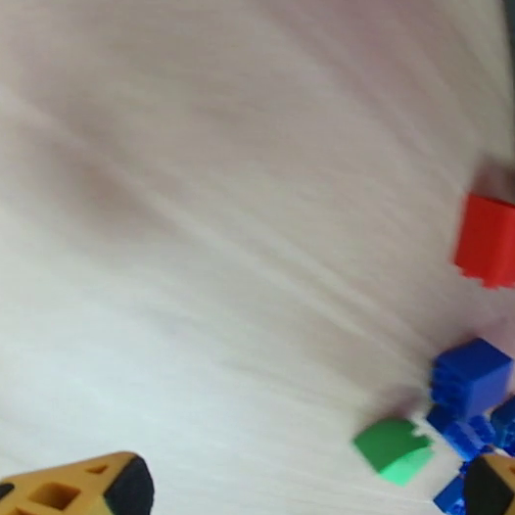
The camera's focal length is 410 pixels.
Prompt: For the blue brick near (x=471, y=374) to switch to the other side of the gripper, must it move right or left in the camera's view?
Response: Left.

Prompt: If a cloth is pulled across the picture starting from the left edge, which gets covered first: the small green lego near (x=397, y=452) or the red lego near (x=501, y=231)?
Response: The small green lego.

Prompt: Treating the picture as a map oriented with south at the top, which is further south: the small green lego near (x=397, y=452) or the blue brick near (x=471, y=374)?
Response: The blue brick.

